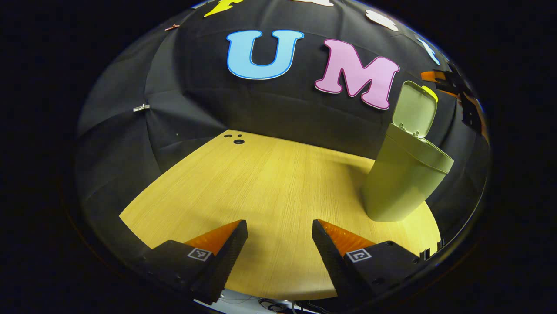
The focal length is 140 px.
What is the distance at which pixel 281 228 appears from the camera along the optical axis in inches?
11.71

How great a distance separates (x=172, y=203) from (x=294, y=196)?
0.360m

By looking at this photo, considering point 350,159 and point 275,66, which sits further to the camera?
point 350,159

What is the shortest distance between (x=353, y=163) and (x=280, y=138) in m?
0.414

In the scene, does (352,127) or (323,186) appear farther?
(352,127)

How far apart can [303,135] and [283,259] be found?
0.600 metres

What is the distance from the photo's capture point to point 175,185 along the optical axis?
0.343 meters

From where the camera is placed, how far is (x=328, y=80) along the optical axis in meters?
0.457

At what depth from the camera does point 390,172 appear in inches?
11.31

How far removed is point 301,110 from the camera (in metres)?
0.583

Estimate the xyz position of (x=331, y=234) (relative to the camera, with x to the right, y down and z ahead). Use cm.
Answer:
(5.1, 7.9, 10.8)

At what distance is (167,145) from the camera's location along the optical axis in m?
0.612

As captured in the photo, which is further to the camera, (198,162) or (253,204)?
(198,162)

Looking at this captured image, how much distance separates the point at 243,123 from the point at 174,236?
638 millimetres

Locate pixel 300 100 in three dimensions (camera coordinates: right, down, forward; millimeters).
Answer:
(94, -298, 547)

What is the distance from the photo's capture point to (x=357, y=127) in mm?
573

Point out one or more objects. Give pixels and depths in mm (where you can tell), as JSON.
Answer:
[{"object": "black cloth wall", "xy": [278, 104], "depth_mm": 582}, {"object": "clip", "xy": [139, 108]}, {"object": "pale green garbage bin", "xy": [402, 179]}, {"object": "wooden table", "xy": [261, 183], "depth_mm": 435}]

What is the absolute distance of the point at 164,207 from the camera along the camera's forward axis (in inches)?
10.33
